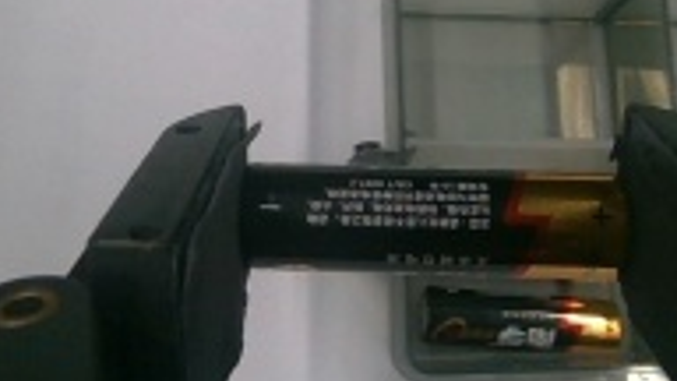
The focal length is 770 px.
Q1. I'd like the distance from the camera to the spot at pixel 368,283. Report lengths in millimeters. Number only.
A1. 205

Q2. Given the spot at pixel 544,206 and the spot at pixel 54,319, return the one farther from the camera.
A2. spot at pixel 544,206

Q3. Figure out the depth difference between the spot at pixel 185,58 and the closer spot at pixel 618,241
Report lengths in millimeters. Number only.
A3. 128

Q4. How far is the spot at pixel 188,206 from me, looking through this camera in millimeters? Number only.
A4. 72

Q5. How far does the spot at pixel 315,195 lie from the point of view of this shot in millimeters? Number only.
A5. 85

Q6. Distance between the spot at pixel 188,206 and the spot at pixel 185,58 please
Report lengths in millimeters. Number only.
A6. 149

